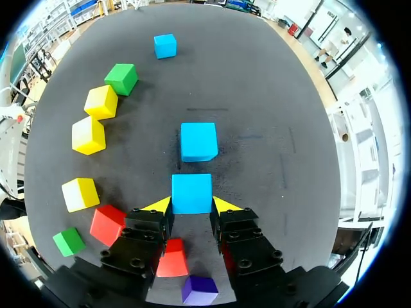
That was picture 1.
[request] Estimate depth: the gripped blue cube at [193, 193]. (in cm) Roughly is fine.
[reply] 9
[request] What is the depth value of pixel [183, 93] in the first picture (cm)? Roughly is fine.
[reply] 16
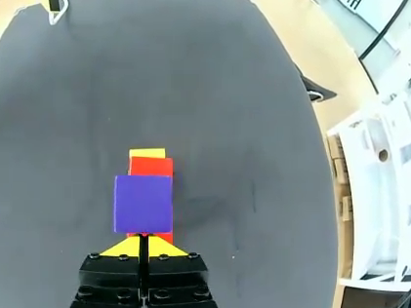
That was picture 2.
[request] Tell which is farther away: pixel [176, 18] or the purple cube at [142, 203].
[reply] pixel [176, 18]
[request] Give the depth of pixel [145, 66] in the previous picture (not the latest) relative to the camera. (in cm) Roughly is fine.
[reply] 16
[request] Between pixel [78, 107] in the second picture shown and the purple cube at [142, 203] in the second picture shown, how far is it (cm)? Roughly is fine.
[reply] 22
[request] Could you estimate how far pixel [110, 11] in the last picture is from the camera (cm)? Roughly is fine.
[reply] 33
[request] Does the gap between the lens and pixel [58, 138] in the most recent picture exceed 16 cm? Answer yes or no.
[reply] yes
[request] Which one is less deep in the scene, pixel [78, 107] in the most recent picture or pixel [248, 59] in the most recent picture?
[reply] pixel [78, 107] in the most recent picture
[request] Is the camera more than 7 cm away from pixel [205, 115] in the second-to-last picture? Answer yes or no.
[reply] yes
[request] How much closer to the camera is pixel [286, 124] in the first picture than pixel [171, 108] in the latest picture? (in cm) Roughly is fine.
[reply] 12
